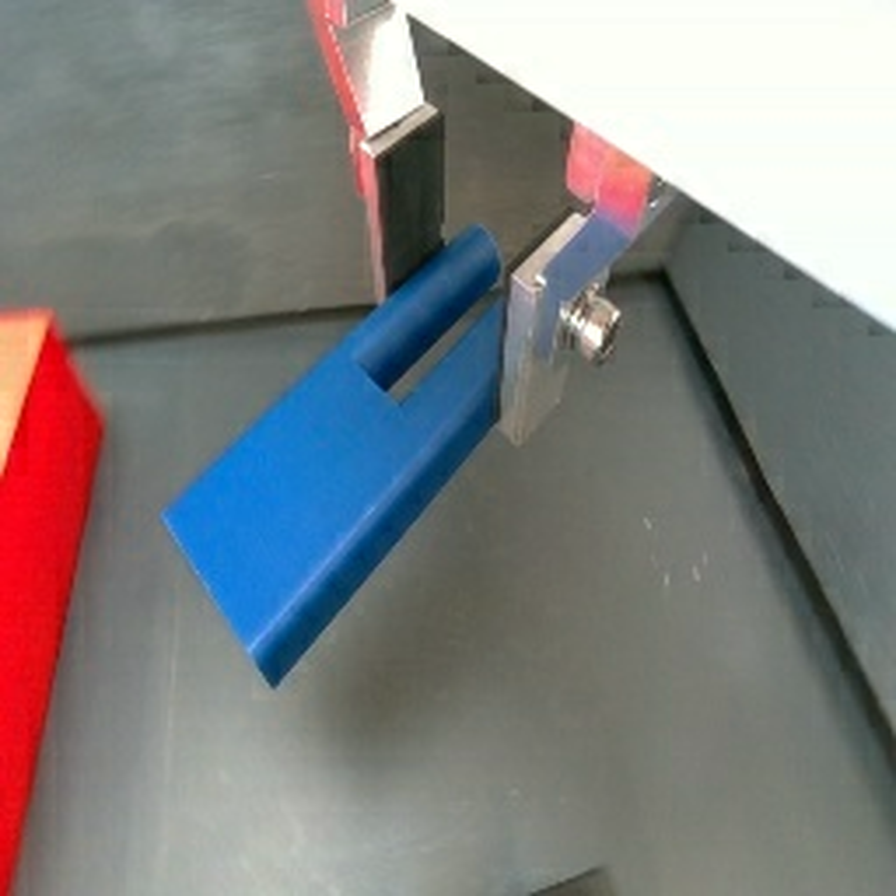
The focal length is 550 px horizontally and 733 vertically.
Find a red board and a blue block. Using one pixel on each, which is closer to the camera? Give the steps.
Red board: at (50, 432), depth: about 20.7 cm
Blue block: at (281, 530), depth: about 11.3 cm
Depths: 11.3 < 20.7
Answer: blue block
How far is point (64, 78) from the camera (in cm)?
24.5
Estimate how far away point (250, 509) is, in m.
0.12
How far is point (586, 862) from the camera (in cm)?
17.6
